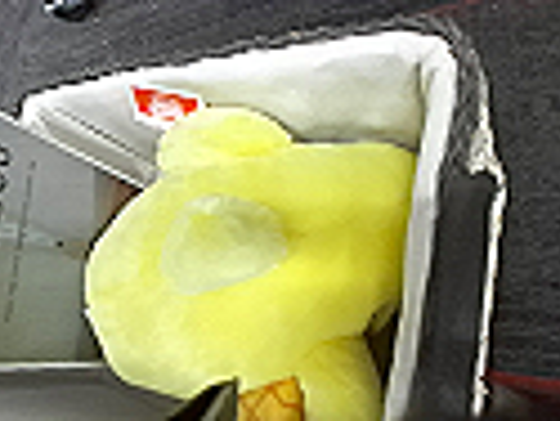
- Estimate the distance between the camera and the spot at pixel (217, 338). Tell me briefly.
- Estimated at 208 mm.
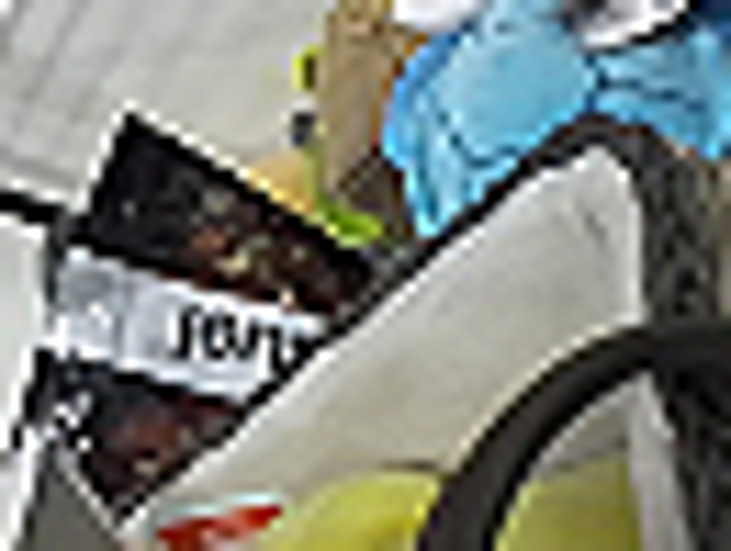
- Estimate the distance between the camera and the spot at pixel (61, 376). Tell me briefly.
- Estimated at 549 mm.
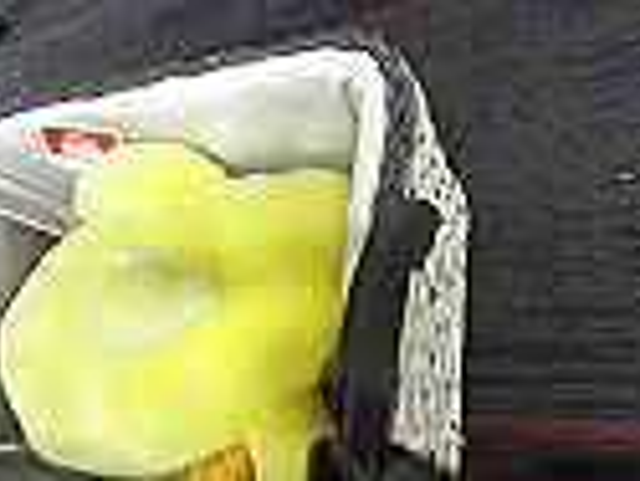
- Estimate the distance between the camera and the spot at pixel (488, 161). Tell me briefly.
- Estimated at 327 mm.
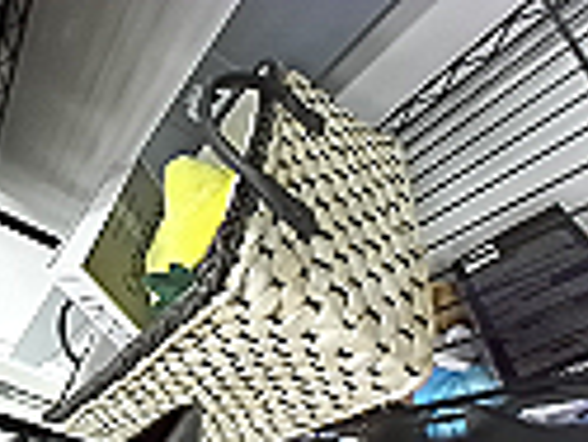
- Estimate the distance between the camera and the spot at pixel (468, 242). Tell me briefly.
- Estimated at 636 mm.
